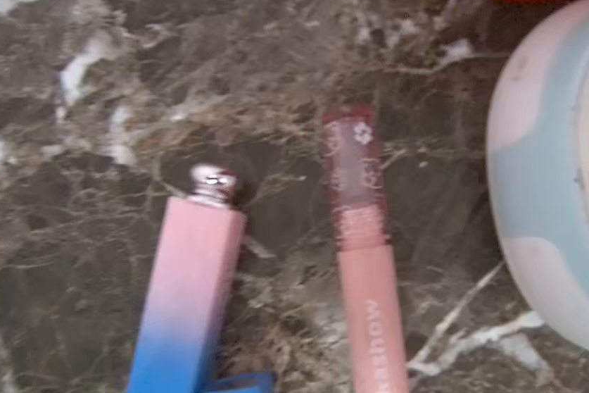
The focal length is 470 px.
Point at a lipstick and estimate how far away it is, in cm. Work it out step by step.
Location: (350, 124)
Endpoints: (344, 296), (396, 290)
Apparent span = √((396 − 344)² + (296 − 290)²) = 52 px
True span ≈ 1.6 cm
Distance from the camera = focal length × true span / apparent span = 470 × 1.6 / 52 = 14.5 cm
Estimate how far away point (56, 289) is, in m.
0.16
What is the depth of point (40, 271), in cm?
15.9
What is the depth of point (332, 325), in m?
0.15
